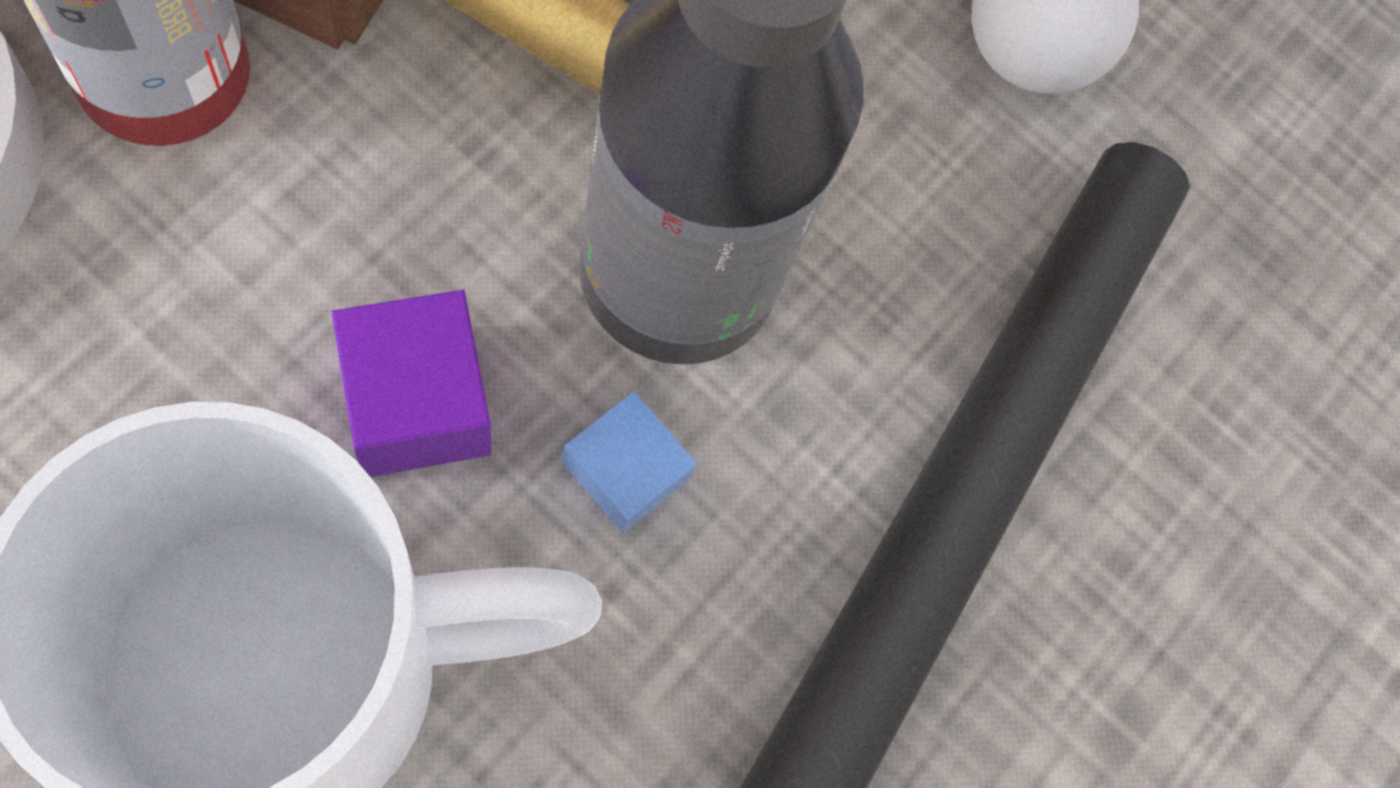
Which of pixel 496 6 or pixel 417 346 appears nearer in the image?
pixel 417 346

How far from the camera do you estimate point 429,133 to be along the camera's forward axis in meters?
0.391

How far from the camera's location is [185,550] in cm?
34.6

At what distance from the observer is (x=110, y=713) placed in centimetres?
33.2

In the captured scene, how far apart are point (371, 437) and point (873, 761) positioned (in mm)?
134

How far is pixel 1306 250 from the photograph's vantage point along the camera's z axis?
41.4 centimetres

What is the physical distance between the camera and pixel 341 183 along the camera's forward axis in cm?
38.4

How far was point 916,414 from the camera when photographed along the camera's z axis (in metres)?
0.384

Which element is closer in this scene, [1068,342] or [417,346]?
[417,346]

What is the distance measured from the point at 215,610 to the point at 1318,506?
10.94 inches

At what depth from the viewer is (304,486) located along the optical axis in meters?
0.312

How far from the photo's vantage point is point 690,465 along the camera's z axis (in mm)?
357

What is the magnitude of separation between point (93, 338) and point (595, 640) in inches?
5.61

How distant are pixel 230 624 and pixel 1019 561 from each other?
0.191 m

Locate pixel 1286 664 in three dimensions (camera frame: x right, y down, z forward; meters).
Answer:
(0.148, 0.068, 0.375)

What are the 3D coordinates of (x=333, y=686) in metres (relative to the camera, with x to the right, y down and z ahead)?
(-0.084, 0.067, 0.340)

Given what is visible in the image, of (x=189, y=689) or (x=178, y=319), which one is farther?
(x=178, y=319)

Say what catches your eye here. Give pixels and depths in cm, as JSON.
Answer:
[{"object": "block", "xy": [412, 383], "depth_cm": 34.2}]
